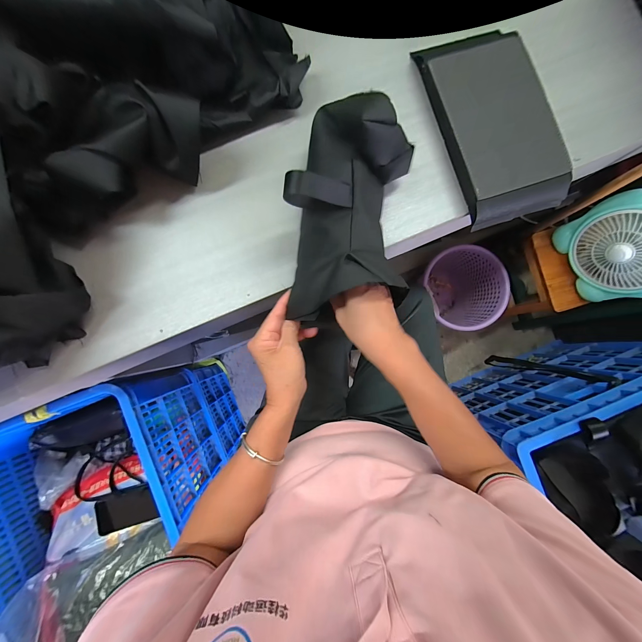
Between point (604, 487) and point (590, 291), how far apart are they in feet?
1.523

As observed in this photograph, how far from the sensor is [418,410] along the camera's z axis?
333 millimetres

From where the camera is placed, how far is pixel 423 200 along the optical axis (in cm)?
41.2

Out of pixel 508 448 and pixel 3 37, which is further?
pixel 508 448

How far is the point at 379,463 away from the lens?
0.353 metres

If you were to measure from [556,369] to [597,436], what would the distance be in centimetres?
35.2

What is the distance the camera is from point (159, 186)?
0.390m

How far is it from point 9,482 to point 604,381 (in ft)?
4.545

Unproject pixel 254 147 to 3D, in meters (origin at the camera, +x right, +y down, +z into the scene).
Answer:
(-0.101, -0.261, 0.407)

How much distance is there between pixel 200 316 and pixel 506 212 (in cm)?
47.7

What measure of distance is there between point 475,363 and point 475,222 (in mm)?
873

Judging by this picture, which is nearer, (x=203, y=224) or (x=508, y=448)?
(x=203, y=224)

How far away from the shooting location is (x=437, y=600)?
0.590 feet

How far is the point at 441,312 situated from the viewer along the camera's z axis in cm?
112.8

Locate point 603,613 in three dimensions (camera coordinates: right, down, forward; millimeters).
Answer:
(165, 171, 158)

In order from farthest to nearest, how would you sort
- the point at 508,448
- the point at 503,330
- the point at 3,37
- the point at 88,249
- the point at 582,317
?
the point at 503,330 > the point at 582,317 > the point at 508,448 > the point at 88,249 > the point at 3,37

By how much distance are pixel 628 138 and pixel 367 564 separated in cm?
71.2

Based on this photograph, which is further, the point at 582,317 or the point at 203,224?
the point at 582,317

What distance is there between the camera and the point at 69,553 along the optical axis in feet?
1.941

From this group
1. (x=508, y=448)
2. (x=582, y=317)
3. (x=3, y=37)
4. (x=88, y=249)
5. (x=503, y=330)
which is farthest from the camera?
(x=503, y=330)

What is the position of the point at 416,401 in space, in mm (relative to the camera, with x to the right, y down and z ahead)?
(114, 96, 323)

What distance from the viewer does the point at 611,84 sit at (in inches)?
17.42

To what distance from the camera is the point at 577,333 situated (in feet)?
3.135
